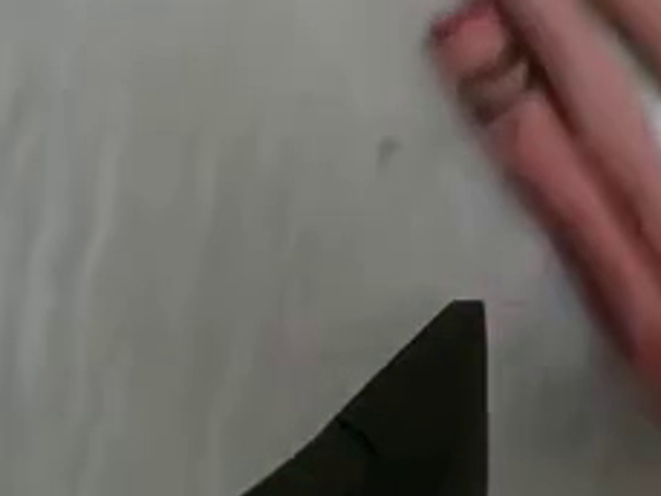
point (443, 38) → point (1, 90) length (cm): 5.3
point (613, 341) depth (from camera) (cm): 11.7
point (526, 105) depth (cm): 10.9
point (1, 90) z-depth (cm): 11.9
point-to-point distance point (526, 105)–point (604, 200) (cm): 1.5
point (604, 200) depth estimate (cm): 11.0
